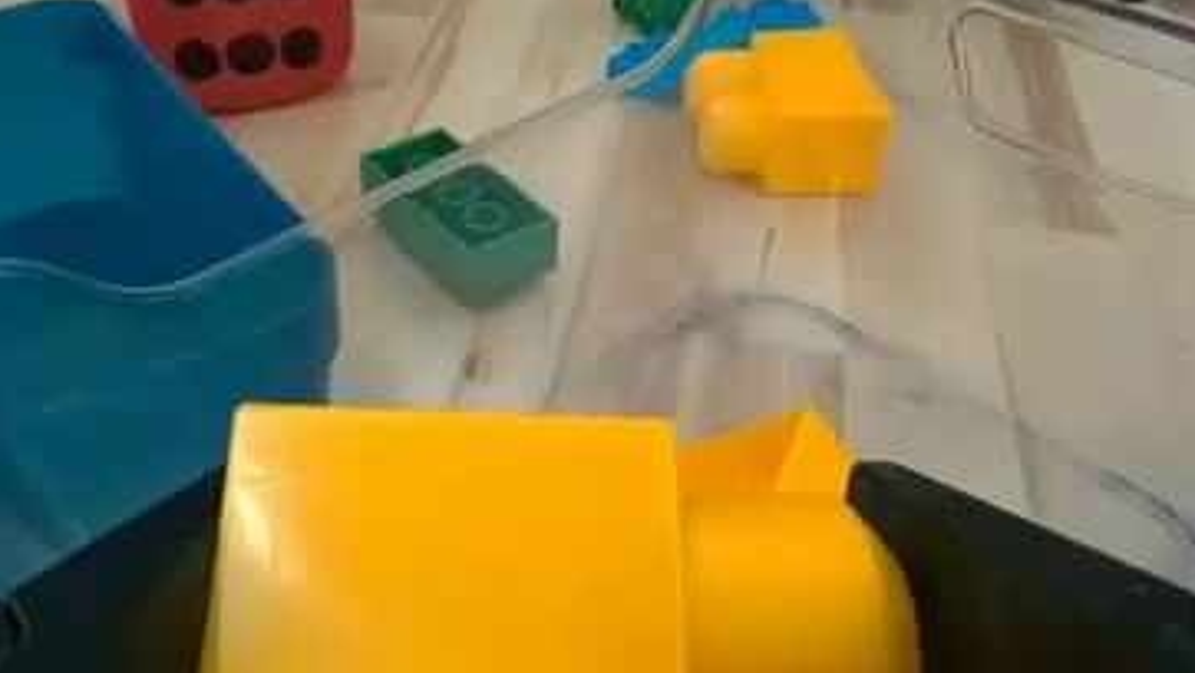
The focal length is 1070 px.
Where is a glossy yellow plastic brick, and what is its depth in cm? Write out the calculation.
Location: (549, 615)
Opposite edges: (210, 611), (913, 616)
Apparent span = sqrt((913 - 210)^2 + (616 - 611)^2) = 703 px
Actual span: about 5.6 cm
Distance from the camera = focal length * actual span / apparent span = 1070 * 5.6 / 703 = 8.5 cm
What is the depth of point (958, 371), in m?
0.298
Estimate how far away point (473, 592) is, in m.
0.081
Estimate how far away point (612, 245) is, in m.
0.344
